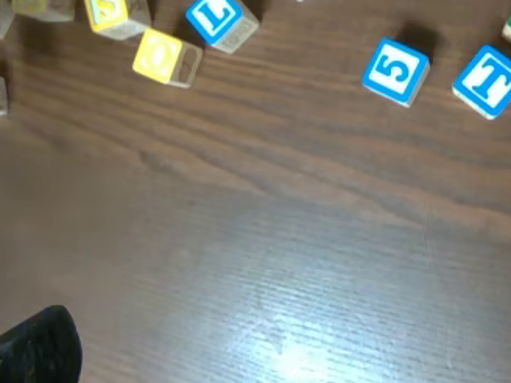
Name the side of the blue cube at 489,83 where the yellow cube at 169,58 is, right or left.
left
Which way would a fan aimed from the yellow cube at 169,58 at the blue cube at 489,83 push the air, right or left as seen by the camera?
right
